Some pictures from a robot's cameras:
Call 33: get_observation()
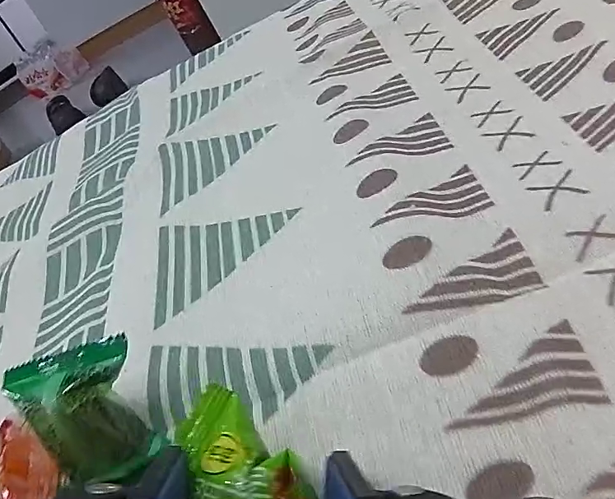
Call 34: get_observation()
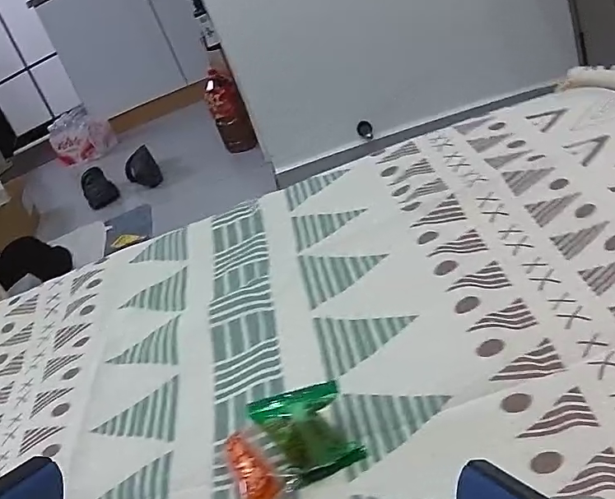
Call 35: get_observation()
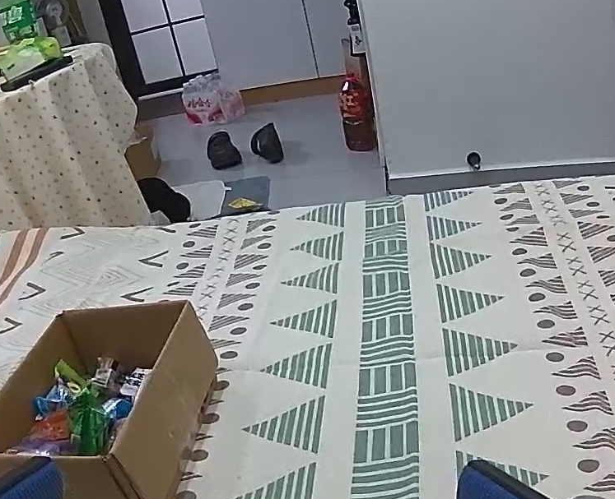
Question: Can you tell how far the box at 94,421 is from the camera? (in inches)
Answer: 17.9

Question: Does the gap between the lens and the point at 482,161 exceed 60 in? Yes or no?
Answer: yes

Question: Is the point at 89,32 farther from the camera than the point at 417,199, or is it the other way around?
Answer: point at 89,32

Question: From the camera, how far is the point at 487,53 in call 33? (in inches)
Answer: 11.3

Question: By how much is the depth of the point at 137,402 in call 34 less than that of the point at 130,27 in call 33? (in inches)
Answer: 78.1

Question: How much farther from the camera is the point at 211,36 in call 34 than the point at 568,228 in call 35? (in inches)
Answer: 39.1

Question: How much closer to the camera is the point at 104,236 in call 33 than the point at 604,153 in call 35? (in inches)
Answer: 55.1

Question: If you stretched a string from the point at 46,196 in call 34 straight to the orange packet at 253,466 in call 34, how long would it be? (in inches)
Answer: 91.0

